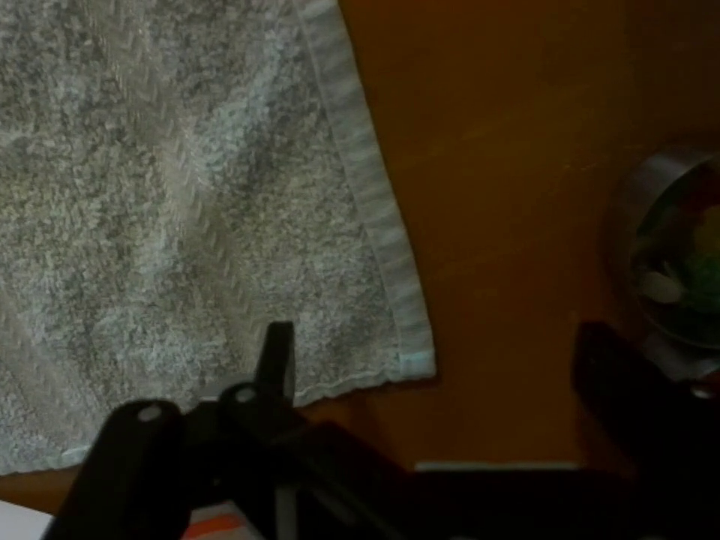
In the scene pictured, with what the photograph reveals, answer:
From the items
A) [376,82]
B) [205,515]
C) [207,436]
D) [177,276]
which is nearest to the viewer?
[207,436]

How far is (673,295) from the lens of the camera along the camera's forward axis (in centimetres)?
18.6

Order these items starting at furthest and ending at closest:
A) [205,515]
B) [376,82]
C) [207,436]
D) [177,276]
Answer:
[205,515], [177,276], [376,82], [207,436]

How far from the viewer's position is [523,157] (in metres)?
0.183

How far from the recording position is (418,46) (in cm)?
17.2

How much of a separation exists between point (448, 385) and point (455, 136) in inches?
3.71

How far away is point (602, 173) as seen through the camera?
18.5 cm

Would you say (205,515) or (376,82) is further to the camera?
(205,515)

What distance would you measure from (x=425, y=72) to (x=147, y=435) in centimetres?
13.3

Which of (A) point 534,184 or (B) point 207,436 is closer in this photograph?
(B) point 207,436

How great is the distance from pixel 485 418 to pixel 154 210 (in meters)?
0.148

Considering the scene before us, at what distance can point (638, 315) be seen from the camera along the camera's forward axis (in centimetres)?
20.3

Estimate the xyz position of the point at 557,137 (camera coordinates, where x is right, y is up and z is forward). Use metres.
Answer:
(0.064, 0.043, 0.181)

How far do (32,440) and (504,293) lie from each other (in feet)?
0.662

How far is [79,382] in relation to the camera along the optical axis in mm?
214

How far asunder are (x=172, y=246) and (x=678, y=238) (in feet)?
0.556

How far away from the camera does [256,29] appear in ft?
0.554

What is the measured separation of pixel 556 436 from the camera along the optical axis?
222 millimetres

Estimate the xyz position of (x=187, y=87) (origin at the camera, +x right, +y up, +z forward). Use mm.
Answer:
(-56, 59, 175)

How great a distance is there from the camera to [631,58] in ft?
0.566

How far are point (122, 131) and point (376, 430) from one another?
14.6 cm

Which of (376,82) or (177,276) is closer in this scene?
(376,82)

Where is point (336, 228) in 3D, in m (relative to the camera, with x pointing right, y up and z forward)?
(-0.008, 0.015, 0.191)
